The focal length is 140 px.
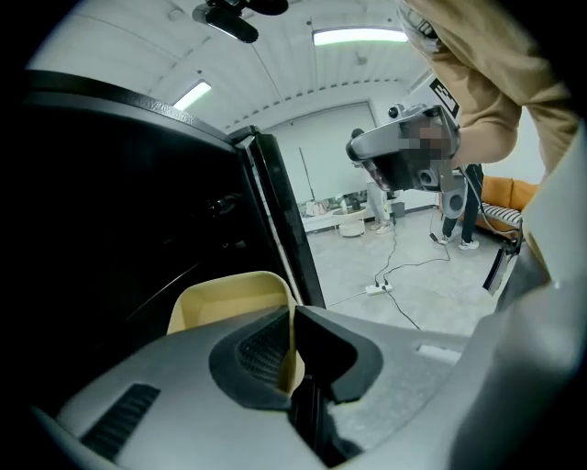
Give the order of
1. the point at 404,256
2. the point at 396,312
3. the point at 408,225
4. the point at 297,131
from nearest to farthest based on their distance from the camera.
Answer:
1. the point at 396,312
2. the point at 404,256
3. the point at 408,225
4. the point at 297,131

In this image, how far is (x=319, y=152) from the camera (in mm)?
2718

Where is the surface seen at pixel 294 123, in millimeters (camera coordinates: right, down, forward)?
(8, -2390, 2519)

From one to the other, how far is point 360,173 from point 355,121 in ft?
3.84

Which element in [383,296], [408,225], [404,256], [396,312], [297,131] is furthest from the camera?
[297,131]

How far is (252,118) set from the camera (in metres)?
2.35

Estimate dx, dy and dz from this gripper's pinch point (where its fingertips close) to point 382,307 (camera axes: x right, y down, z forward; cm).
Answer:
(68.0, 52.5, 80.3)

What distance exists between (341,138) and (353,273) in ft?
8.99

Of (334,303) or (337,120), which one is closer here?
(334,303)

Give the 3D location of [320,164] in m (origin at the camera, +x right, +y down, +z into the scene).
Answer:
(0.566, -1.521, 2.810)

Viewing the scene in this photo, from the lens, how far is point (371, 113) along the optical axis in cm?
220.8

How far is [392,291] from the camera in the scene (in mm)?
1014

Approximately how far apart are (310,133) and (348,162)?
102.9cm

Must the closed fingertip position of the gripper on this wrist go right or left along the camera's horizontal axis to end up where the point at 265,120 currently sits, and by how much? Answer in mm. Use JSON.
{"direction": "left", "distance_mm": 627}

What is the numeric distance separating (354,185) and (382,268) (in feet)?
6.97

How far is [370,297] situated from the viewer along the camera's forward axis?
1.05 metres

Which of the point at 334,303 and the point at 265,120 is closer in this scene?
the point at 334,303

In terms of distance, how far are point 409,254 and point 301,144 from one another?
2.83 meters

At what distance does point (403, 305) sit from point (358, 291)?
418mm

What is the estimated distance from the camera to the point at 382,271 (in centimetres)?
131.0

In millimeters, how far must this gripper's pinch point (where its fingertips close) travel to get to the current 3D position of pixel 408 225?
2773

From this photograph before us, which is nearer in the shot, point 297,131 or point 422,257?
point 422,257

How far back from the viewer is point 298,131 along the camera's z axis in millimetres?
2589

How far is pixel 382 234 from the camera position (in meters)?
2.09

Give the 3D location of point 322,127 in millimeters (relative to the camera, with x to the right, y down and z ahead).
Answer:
(592, -2289, 2496)

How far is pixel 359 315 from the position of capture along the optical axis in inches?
36.92

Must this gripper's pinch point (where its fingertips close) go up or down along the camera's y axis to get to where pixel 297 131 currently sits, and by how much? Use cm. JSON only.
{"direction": "up", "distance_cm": 226.8}
